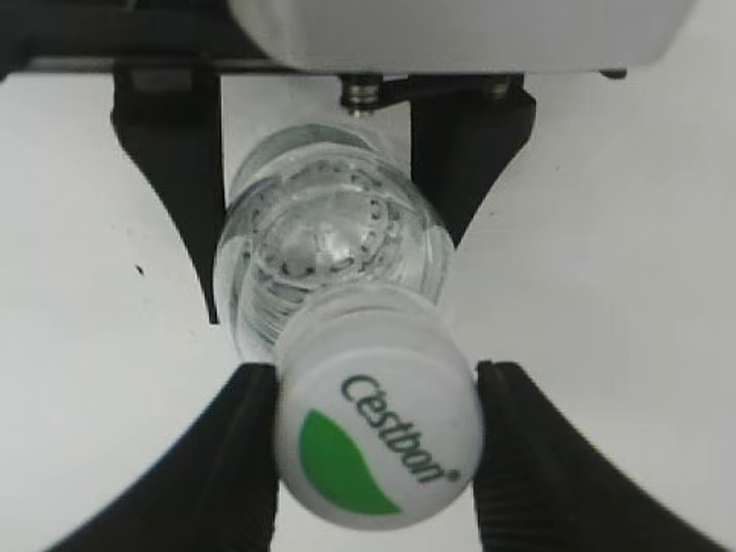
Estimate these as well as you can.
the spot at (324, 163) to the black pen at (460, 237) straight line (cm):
No black pen in view.
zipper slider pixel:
Not visible.
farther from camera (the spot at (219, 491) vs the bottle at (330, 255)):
bottle at (330, 255)
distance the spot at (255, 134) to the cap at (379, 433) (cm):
18
